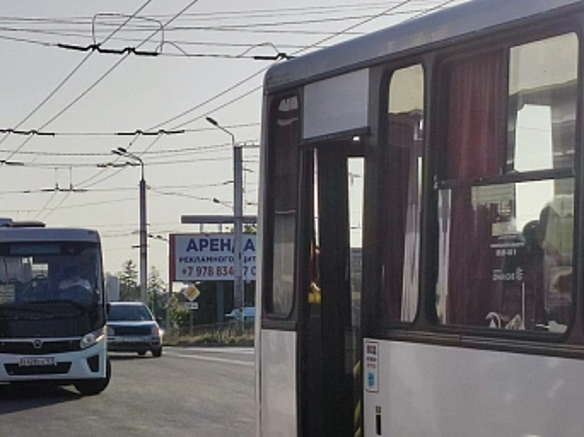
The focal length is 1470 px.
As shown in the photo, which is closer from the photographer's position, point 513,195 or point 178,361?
point 513,195

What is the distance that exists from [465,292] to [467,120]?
0.66 m

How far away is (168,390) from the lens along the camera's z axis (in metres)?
25.4

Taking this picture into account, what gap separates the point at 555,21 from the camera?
16.6 ft

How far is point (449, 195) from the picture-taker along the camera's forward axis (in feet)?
18.6

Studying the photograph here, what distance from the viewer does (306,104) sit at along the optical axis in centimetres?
705

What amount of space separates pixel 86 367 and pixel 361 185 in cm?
1854

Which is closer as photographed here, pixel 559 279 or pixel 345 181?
pixel 559 279

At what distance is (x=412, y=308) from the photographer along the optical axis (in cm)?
588

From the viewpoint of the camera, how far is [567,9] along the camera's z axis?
16.4ft

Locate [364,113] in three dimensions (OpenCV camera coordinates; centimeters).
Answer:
(32, -46, 646)

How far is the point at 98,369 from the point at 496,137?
19780 mm

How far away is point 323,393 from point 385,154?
1154mm

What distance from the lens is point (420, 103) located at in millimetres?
5964

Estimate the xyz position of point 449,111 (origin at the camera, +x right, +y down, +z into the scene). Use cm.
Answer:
(61, -42, 572)

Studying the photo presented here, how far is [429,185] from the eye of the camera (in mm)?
5824

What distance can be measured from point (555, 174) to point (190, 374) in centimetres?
2561

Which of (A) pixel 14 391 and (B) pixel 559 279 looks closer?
(B) pixel 559 279

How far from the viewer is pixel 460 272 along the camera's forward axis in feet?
18.2

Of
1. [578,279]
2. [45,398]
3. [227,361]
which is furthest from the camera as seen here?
[227,361]

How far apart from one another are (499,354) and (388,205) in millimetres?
1214

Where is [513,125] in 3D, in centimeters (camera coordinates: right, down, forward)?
(79, -33, 529)

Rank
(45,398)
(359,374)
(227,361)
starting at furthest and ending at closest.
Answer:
(227,361) → (45,398) → (359,374)
